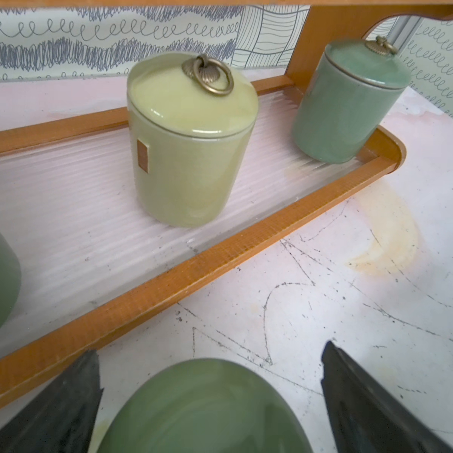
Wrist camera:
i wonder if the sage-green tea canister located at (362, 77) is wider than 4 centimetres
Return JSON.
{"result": true}
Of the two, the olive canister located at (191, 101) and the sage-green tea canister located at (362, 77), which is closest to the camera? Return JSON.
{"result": "olive canister"}
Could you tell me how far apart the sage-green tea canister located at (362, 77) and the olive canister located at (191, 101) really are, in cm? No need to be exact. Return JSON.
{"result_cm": 16}
